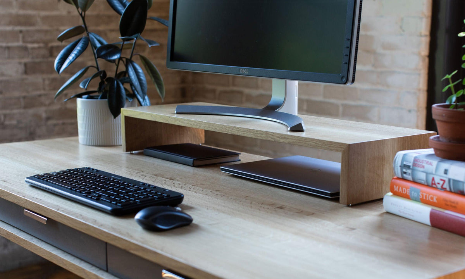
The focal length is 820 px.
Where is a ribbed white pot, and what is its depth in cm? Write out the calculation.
Position in the image: (98, 123)
Endpoints: (76, 98), (118, 144)
Span in pixels = √((118 − 76)² + (144 − 98)²) = 62 px
Actual span ≈ 15.9 cm
Depth = focal length × actual span / span in pixels = 820 × 15.9 / 62 = 210.3 cm
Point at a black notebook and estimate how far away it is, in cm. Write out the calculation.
Position in the image: (191, 154)
Endpoints: (143, 150), (238, 157)
Span in pixels = √((238 − 143)² + (157 − 150)²) = 95 px
Actual span ≈ 22.6 cm
Depth = focal length × actual span / span in pixels = 820 × 22.6 / 95 = 195.1 cm
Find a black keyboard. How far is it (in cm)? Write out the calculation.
Position in the image: (104, 190)
Endpoints: (26, 178), (181, 200)
Span in pixels = √((181 − 26)² + (200 − 178)²) = 157 px
Actual span ≈ 30.0 cm
Depth = focal length × actual span / span in pixels = 820 × 30.0 / 157 = 156.7 cm
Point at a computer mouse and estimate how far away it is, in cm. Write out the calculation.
Position in the image: (162, 218)
Endpoints: (134, 217), (192, 219)
Span in pixels = √((192 − 134)² + (219 − 217)²) = 58 px
Actual span ≈ 10.0 cm
Depth = focal length × actual span / span in pixels = 820 × 10.0 / 58 = 141.4 cm
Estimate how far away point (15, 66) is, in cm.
258.7
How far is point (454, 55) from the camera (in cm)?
227.0
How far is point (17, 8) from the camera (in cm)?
256.2
